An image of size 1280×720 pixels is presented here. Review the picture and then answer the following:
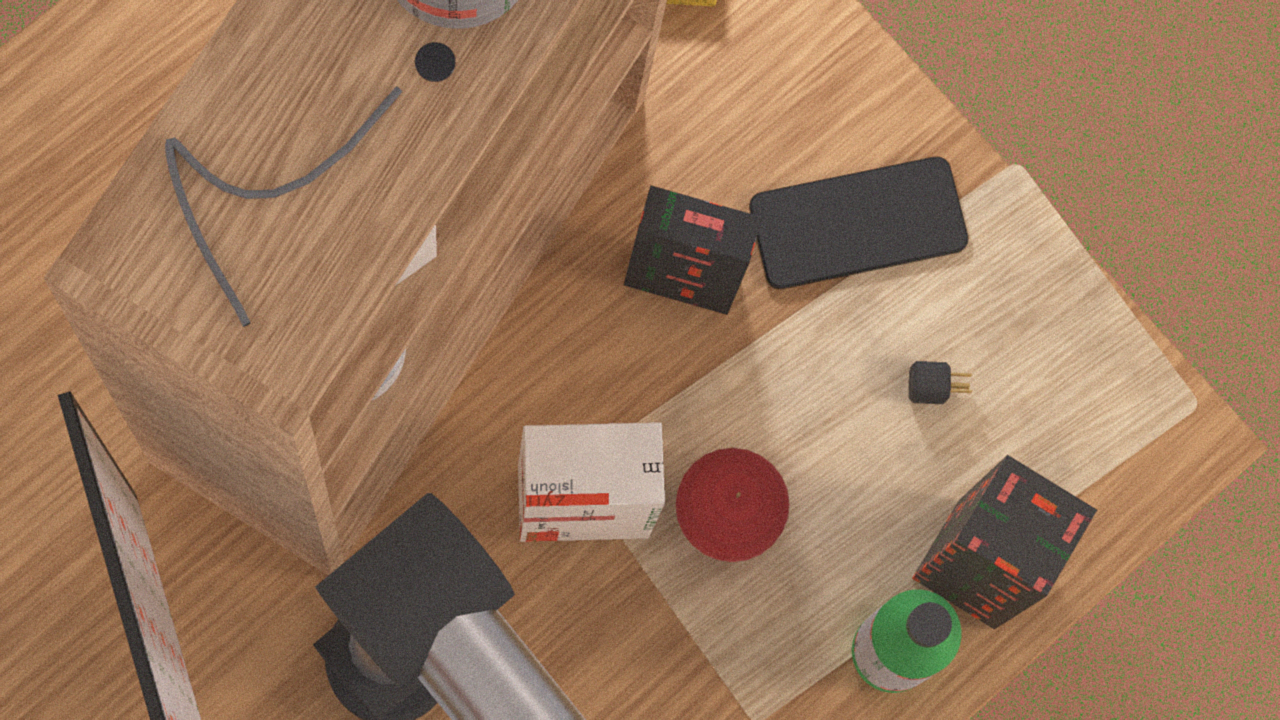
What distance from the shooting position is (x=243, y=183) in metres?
1.630

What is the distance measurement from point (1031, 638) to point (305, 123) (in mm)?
817

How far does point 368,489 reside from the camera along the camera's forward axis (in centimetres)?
218.1

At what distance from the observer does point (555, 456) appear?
2038 millimetres

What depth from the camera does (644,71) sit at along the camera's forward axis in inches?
85.14

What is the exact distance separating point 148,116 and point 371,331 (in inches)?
19.99

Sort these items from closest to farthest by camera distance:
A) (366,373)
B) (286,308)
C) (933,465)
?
1. (286,308)
2. (366,373)
3. (933,465)

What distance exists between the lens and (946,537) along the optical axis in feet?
6.940

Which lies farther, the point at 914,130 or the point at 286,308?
the point at 914,130

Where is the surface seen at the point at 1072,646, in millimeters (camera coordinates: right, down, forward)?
(426, 282, 2889)

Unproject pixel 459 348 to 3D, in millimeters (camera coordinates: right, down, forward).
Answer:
(-136, -9, 2207)

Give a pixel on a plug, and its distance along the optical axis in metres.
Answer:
(934,382), 2.211 metres

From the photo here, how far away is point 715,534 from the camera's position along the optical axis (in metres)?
2.136

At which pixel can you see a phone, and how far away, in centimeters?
(859, 222), 225.3 centimeters

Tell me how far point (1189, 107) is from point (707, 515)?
3.556 ft

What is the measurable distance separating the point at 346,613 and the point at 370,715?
2.089 feet

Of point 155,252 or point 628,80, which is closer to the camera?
point 155,252

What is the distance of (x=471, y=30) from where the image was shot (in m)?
1.657

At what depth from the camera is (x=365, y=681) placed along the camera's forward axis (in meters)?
2.033
